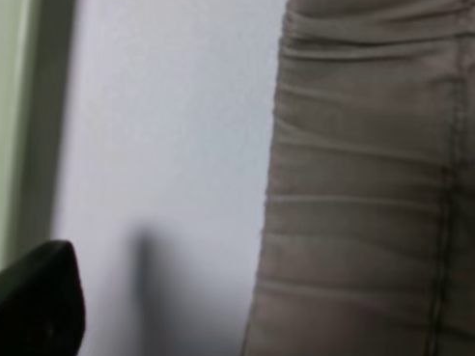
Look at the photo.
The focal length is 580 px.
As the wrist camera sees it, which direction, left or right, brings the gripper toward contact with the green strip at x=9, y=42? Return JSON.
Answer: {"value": "left"}
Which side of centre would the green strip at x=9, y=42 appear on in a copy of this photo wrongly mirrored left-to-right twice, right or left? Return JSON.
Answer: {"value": "left"}
